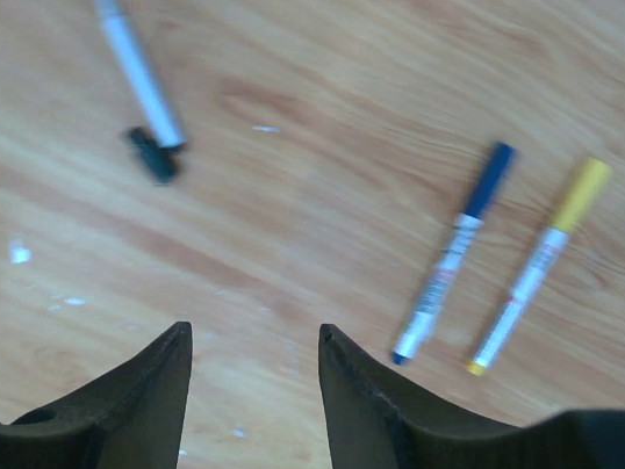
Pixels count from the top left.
<question>From the wrist camera's view, which side of the small black cap at pixel (157, 158) faces toward the gripper: right or left?
(A) left
(B) right</question>
<answer>(B)</answer>
<question>Was the camera aimed too far left to have the small black cap at pixel (157, 158) centred?
(A) no
(B) yes</question>
<answer>(A)</answer>
